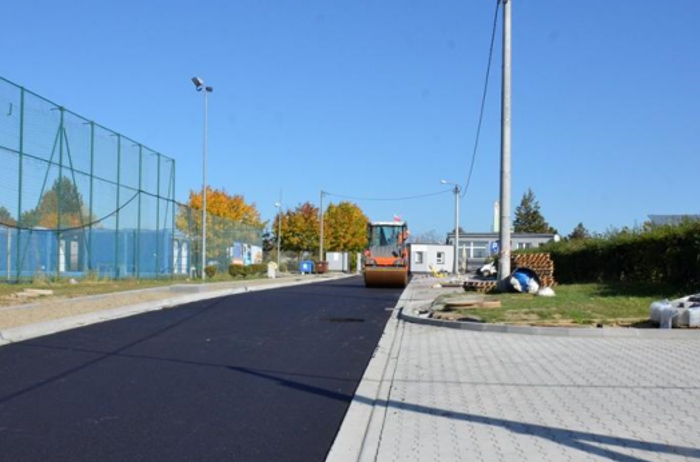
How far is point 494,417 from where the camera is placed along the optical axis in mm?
7779

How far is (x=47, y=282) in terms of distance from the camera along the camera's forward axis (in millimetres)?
27096

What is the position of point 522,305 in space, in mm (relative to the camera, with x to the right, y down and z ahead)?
(3949, 1703, 18341)

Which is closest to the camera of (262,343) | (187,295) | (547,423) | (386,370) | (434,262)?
(547,423)

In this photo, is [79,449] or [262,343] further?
[262,343]

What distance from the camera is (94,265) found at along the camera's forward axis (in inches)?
1241

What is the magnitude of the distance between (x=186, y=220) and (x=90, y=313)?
25.0 metres

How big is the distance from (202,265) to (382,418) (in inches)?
1285

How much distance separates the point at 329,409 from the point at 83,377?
3490mm

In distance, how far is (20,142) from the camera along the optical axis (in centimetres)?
2674

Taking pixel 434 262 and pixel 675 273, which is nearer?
pixel 675 273

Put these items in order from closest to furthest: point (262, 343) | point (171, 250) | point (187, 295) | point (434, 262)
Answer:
point (262, 343) < point (187, 295) < point (171, 250) < point (434, 262)

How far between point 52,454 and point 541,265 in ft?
65.5

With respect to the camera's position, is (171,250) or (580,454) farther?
(171,250)

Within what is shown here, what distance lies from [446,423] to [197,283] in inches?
1115

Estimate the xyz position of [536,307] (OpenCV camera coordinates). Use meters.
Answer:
(4.07, 1.69, 17.56)

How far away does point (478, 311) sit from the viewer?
1783 cm

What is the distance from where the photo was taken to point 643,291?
19892 mm

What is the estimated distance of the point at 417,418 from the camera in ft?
25.9

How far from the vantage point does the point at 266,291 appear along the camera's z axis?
3009 centimetres

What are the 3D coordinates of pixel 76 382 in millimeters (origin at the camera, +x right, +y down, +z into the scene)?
(-3301, 1831, 9488)

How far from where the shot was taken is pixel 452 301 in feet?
64.0

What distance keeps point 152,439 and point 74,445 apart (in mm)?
653
